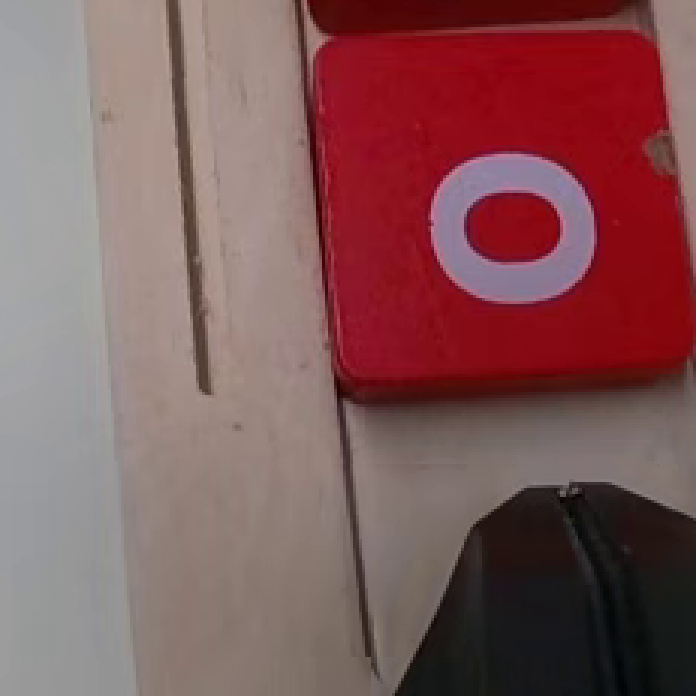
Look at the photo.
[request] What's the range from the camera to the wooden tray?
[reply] 9.8 centimetres
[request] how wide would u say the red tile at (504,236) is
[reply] 3.0 centimetres
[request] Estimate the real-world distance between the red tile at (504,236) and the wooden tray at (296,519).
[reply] 2.9 centimetres
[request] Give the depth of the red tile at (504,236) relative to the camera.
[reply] 9.9 centimetres
